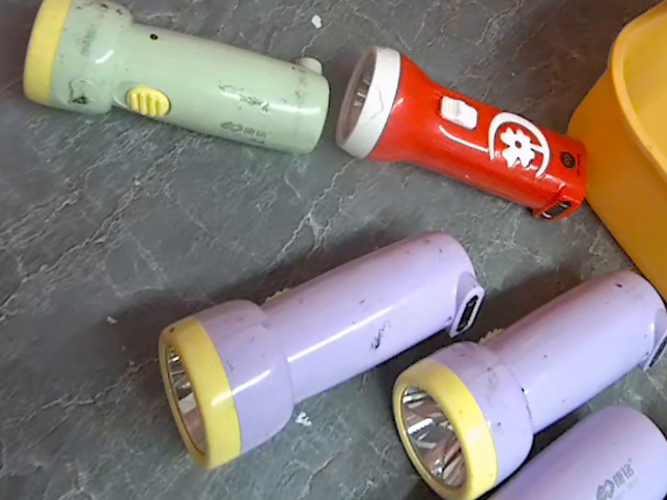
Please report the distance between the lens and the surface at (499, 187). around 31.8 cm
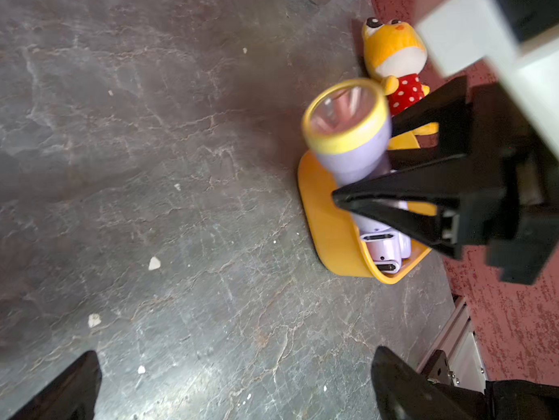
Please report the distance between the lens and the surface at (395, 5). around 67.8 cm
